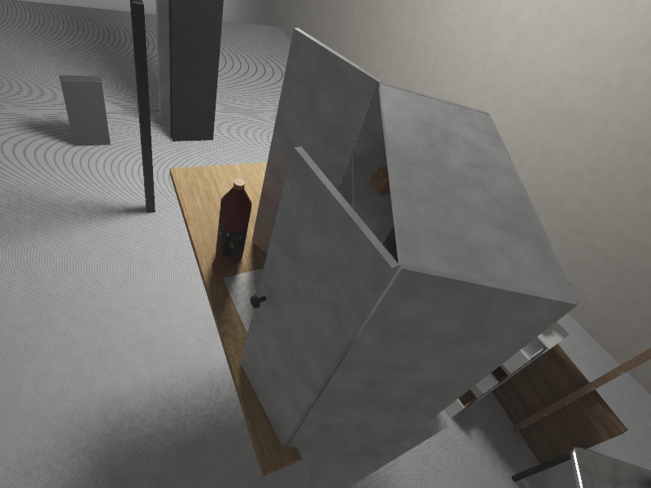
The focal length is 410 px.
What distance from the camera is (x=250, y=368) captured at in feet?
3.413

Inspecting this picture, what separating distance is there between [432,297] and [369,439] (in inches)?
22.08

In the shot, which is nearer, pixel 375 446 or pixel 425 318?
pixel 425 318

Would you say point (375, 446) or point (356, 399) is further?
point (375, 446)

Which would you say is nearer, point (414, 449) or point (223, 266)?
point (223, 266)

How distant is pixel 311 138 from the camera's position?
39.74 inches

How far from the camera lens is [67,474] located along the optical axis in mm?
1598

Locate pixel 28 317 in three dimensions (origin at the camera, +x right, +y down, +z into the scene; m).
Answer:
(-1.428, 0.354, 1.954)

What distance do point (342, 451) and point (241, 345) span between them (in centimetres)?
38.5

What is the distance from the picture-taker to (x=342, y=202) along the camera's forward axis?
542mm

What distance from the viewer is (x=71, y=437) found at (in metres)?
1.682

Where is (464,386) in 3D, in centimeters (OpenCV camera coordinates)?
(24.5, 25.2, 71.8)

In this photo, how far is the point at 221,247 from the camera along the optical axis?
49.58 inches

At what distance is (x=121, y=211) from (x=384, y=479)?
6.910 feet

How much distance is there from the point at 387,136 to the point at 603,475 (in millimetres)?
1844

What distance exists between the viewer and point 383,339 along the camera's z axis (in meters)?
0.611

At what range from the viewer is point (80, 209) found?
2.452 meters
